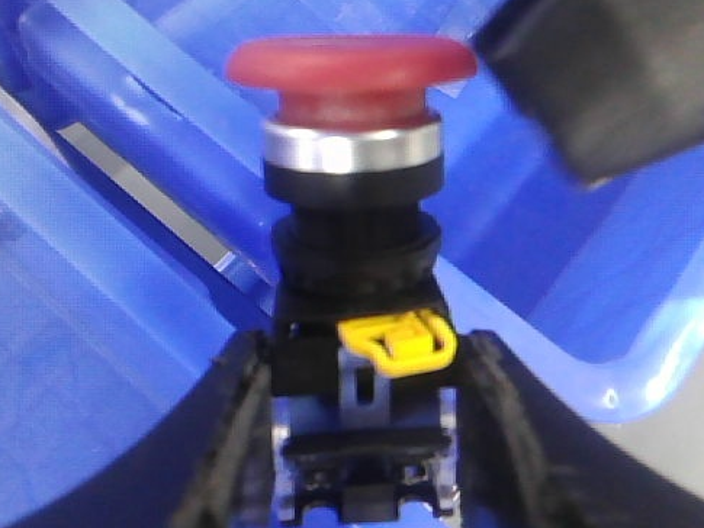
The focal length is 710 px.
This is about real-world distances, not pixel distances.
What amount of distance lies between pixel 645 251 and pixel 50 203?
0.198m

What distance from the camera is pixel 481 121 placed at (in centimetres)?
39.7

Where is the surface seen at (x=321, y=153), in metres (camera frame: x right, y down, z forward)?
(-0.005, -0.017, 0.109)

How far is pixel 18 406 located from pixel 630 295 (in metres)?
0.241

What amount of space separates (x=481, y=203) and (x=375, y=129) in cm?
27.8

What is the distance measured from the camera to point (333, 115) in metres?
0.108

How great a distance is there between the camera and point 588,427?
0.296 feet

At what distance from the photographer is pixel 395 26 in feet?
1.342

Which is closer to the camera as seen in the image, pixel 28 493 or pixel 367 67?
pixel 367 67

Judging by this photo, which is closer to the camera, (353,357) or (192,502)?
(192,502)

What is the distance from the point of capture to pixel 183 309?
18.5cm

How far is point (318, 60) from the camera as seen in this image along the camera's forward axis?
0.104 metres

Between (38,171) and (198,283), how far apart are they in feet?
0.170

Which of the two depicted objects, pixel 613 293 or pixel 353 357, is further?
pixel 613 293

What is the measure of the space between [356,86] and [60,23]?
151 millimetres

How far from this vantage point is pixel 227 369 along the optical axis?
110mm

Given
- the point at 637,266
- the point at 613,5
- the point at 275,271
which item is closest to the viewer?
the point at 613,5

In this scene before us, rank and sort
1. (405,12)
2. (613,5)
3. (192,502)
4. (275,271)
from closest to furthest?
(192,502) < (613,5) < (275,271) < (405,12)

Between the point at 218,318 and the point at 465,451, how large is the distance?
118mm

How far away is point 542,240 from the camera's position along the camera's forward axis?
1.232 feet

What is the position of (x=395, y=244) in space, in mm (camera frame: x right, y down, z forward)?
(7, -3, 116)

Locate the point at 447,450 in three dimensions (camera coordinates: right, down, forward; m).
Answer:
(0.010, 0.020, 0.079)

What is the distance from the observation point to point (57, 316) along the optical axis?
314 millimetres
